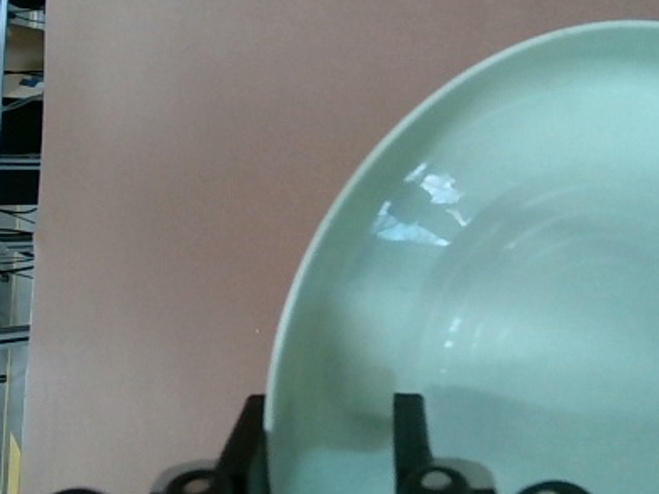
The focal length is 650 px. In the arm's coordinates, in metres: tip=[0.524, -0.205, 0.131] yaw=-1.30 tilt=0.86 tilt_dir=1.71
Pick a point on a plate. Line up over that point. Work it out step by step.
Plate: pixel (614, 247)
Where the gripper would land: (616, 340)
Offset right in the picture: about 0.045 m
Offset up in the picture: about 0.045 m
Picture right, in the arm's axes = (cos(yaw), sin(yaw)) = (cos(-1.30), sin(-1.30)) = (0.267, -0.964)
Picture up, in the arm's axes = (-sin(yaw), cos(yaw)) = (0.964, 0.267)
Move = offset right * picture right + offset up * picture up = 0.045 * (0.267, -0.964) + 0.045 * (0.964, 0.267) = (0.055, -0.031) m
New position = tip + move = (0.524, -0.205) + (0.055, -0.031) = (0.579, -0.236) m
Length of the move = sqrt(0.055^2 + (-0.031)^2) = 0.063 m
Lined up already (within 0.02 m)? 0.063 >= 0.02, so no
